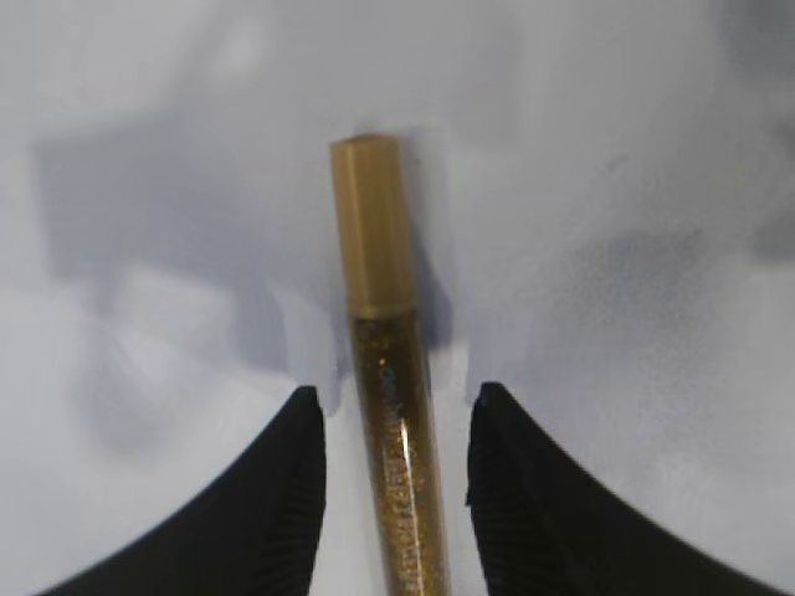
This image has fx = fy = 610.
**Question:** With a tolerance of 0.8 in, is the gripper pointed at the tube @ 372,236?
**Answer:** Nope.

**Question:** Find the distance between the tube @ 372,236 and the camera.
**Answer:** Approximately 4.3 in.

